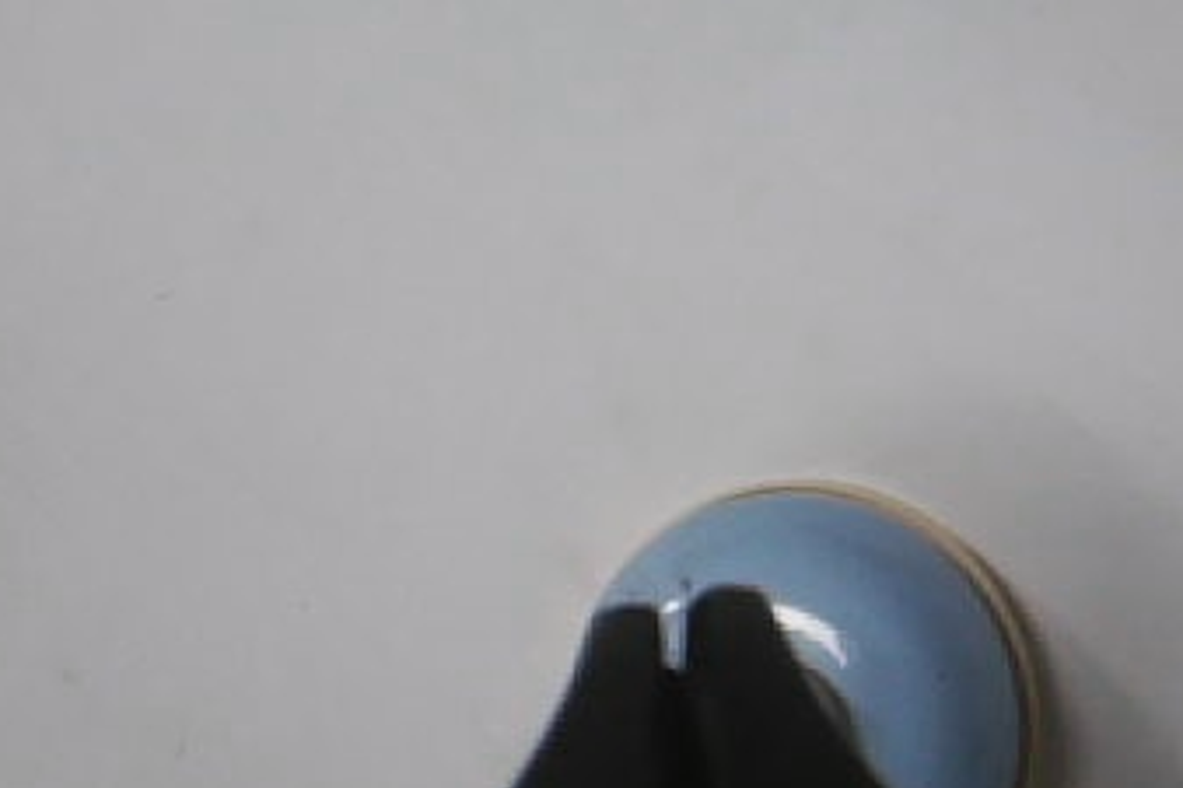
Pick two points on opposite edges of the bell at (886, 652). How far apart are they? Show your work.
Real span ≈ 5.1 cm
Endpoints: (696, 512), (1028, 757)
Span in the image = √((1028 − 696)² + (757 − 512)²) = 413 px
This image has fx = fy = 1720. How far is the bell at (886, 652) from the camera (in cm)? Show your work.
Distance from the camera = focal length × real span ÷ span in the image = 1720 × 5.1 ÷ 413 = 21.2 cm
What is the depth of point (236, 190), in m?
0.268
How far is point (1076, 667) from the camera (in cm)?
23.5
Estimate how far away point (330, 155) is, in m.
0.266
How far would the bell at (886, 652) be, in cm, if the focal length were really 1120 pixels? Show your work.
Distance from the camera = focal length × real span ÷ span in the image = 1120 × 5.1 ÷ 413 = 13.8 cm
